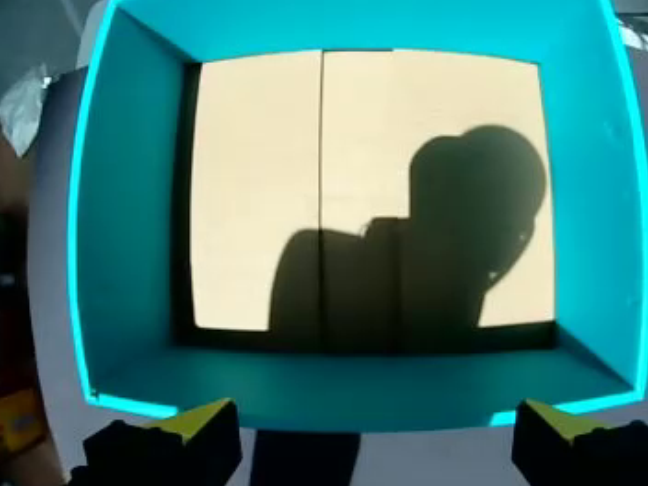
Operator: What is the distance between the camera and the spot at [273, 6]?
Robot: Around 0.267 m.
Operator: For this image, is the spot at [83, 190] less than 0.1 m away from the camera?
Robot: No.
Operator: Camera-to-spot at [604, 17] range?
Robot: Around 0.181 m.
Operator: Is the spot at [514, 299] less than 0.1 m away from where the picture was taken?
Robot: No.
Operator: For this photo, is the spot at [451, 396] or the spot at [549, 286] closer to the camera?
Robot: The spot at [451, 396].
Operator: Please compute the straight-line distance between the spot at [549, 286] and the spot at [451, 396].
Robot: Around 0.161 m.
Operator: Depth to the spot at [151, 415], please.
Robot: Around 0.212 m.
